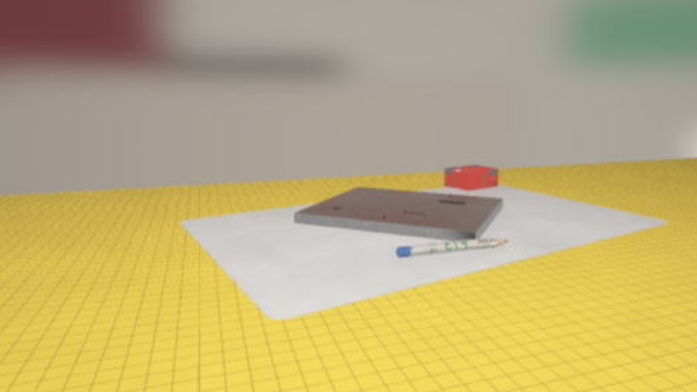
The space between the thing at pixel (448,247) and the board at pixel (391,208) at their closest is 0.3in.
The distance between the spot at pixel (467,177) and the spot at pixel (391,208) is 6.7in.
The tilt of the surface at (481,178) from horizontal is 89°.
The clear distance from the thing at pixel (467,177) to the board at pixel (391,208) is 2.9in.
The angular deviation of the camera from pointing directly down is 78°.
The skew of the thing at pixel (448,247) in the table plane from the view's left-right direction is 15°.
